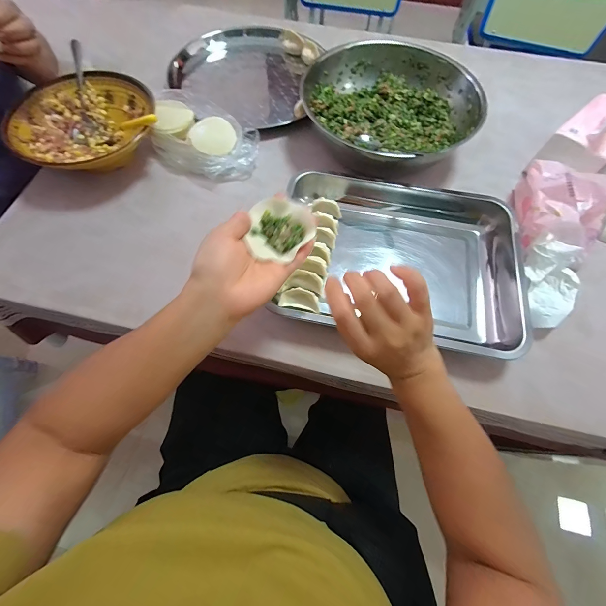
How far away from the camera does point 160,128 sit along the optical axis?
0.502 m

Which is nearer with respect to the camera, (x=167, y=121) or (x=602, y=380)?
(x=602, y=380)

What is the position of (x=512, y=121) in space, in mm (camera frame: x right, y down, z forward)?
(434, -377, 594)

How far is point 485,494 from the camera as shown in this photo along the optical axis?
260 mm

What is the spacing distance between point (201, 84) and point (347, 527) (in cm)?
80.6

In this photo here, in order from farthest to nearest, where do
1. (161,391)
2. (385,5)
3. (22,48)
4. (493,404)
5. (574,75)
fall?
(385,5)
(574,75)
(22,48)
(493,404)
(161,391)

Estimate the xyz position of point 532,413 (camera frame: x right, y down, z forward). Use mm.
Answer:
(296, 142, 369)

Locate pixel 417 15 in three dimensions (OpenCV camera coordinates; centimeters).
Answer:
(53.7, -134.4, 134.1)

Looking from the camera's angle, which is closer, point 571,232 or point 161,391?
point 161,391

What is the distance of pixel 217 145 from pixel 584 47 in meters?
1.389

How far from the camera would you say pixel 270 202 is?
1.005 feet

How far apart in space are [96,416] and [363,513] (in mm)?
498

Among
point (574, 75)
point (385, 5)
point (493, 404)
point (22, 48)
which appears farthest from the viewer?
point (385, 5)

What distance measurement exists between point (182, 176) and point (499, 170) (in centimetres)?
60.7

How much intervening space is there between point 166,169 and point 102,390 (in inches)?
16.41

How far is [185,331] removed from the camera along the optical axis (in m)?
0.252

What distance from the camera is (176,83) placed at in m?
0.596

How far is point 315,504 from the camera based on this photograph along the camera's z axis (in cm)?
35.6

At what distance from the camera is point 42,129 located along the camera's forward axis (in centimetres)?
47.6

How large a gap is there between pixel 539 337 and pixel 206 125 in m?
0.627

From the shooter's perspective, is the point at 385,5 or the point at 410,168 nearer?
the point at 410,168

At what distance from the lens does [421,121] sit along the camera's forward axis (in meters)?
0.540

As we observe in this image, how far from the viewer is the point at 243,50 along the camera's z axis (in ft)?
2.088
